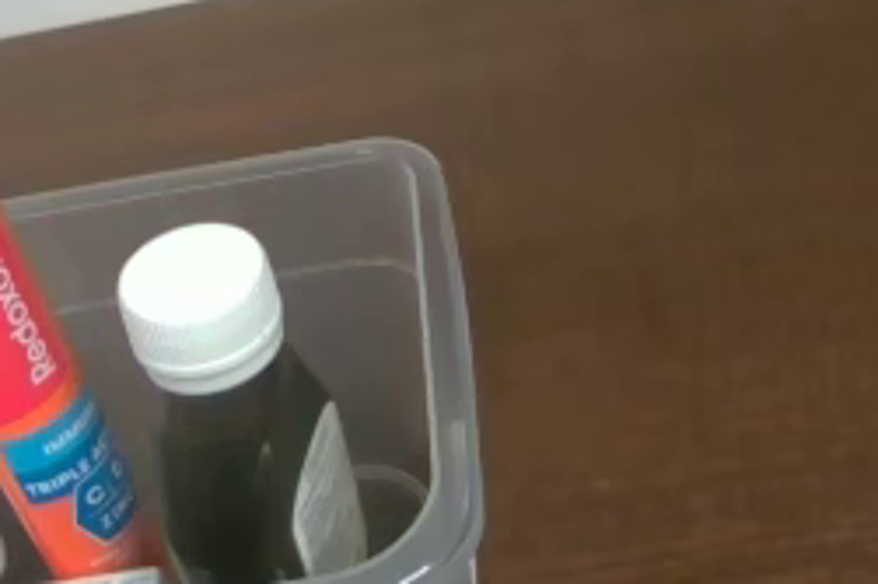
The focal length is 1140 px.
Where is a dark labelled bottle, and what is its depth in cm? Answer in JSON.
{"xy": [257, 470], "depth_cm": 22.9}
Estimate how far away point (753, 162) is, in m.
0.417
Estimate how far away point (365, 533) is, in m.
0.281
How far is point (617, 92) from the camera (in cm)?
47.3
